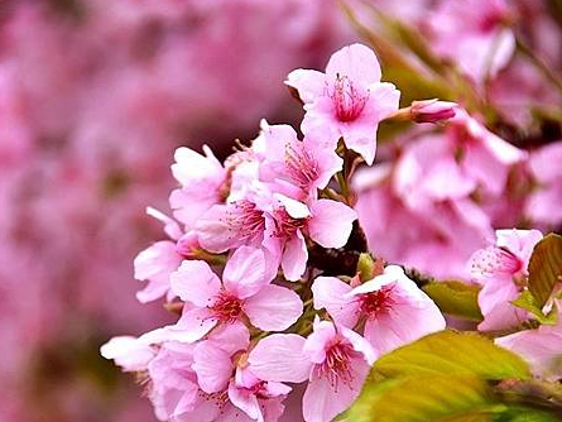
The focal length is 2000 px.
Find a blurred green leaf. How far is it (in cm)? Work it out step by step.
Position in the image: (451, 359)
Endpoints: (375, 361), (522, 359)
Size in pixels = sqrt((522 - 375)^2 + (361 - 359)^2) = 147 px
True size: about 3.9 cm
Depth = focal length * true size / size in pixels = 2000 * 3.9 / 147 = 53.1 cm
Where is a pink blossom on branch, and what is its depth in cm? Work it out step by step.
Position in the image: (231, 297)
Endpoints: (181, 298), (298, 296)
Size in pixels = sqrt((298 - 181)^2 + (298 - 296)^2) = 117 px
True size: about 3.5 cm
Depth = focal length * true size / size in pixels = 2000 * 3.5 / 117 = 59.8 cm
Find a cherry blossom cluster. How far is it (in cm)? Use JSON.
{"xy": [273, 272], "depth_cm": 58.6}
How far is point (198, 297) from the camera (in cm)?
59.0
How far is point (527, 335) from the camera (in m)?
0.562
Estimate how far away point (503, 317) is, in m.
0.587
